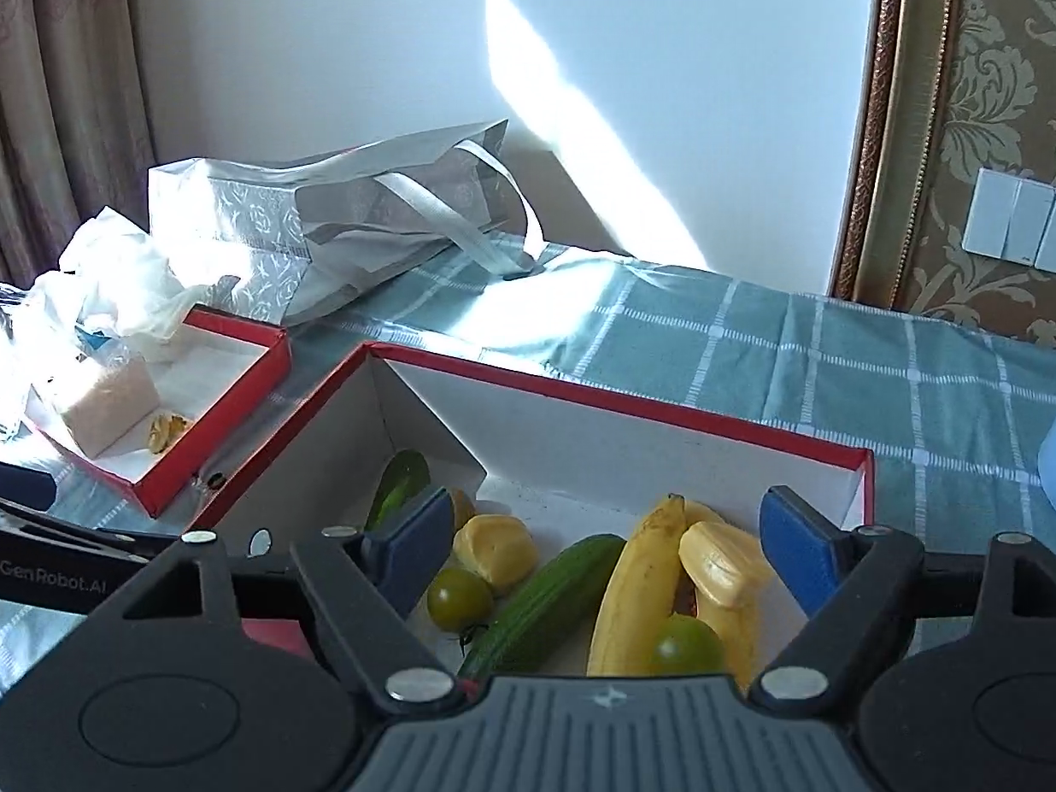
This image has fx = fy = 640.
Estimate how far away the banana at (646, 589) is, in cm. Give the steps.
Actual size ≈ 3.4 cm
Opposite edges: (612, 574), (674, 602)
Size in pixels = √((674 − 612)² + (602 − 574)²) = 68 px
Distance = focal length × actual size ÷ size in pixels = 640 × 3.4 ÷ 68 = 32.0 cm
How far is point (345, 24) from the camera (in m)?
0.77
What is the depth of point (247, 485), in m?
0.29
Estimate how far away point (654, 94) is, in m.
0.70
